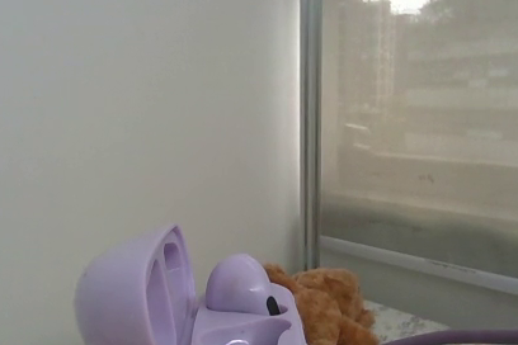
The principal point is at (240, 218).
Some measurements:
in camera coordinates (x forward, y left, z up), what is the position of the lid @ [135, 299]? use millimeters.
(77, 16, -13)

position of the earbud wrt camera, x forward, y left, z up, units millimeters?
(101, 0, -14)

